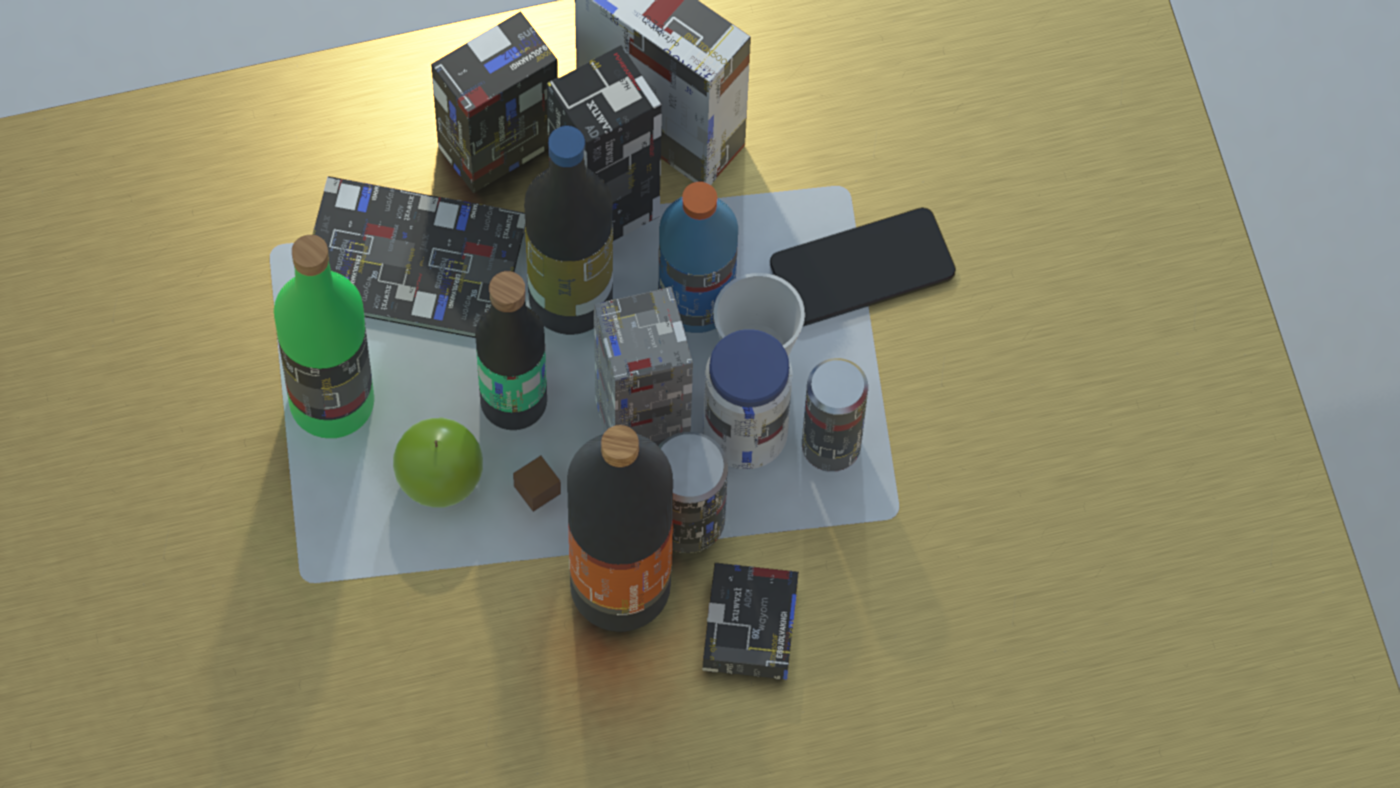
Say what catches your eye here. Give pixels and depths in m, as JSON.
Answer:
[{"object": "bottle", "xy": [568, 238], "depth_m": 3.767}]

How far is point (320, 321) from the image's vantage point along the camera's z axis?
3.704 meters

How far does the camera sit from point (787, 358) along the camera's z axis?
148.59 inches

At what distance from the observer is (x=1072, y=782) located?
3775 mm

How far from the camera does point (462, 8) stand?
4.862 m

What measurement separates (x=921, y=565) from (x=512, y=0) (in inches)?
48.66

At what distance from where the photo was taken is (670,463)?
3.757 m

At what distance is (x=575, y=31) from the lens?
3920mm

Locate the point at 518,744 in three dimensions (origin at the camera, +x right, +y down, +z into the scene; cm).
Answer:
(-15.6, 30.1, 378.2)

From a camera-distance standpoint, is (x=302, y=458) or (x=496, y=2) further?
(x=496, y=2)

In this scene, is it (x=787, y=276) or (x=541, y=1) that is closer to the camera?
(x=787, y=276)

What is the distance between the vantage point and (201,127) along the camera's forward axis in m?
4.021

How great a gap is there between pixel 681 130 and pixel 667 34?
128 mm

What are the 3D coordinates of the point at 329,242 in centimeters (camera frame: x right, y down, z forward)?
(-33.3, -13.6, 396.2)

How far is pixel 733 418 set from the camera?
3.787 m

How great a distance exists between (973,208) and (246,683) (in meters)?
0.790

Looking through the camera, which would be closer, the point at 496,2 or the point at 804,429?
the point at 804,429

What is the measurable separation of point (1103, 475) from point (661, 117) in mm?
507
